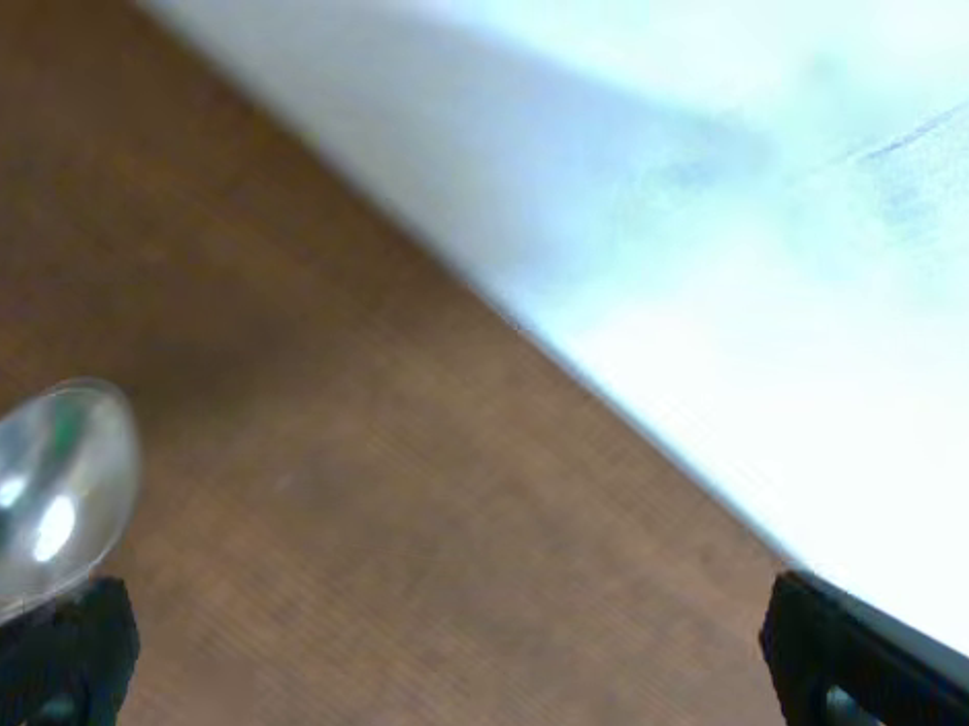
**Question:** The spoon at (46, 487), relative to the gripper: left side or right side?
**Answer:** left

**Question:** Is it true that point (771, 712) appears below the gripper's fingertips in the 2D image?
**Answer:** yes

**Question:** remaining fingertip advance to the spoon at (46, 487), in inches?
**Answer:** 1.0 in

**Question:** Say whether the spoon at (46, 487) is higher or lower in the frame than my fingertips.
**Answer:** higher

